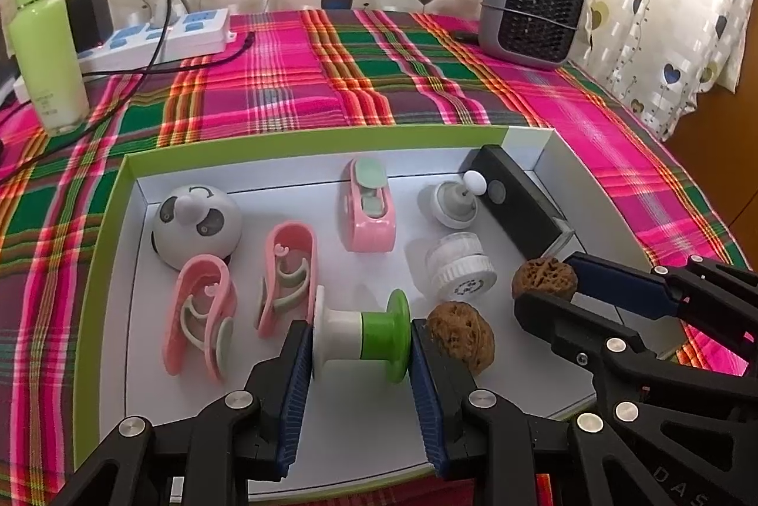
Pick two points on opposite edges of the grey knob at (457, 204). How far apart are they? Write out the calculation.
Physical span ≈ 2.3 cm
Endpoints: (430, 204), (477, 204)
Span in the image = 477 - 430 = 47 px
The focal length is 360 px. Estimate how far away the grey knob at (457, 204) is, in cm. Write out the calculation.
Depth = focal length · physical span / span in the image = 360 · 2.3 / 47 = 17.6 cm
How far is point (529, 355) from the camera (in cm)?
13.9
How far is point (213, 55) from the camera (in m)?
0.286
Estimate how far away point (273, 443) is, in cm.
6.8
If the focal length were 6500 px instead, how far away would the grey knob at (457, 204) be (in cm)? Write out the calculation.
Depth = focal length · physical span / span in the image = 6500 · 2.3 / 47 = 318.1 cm
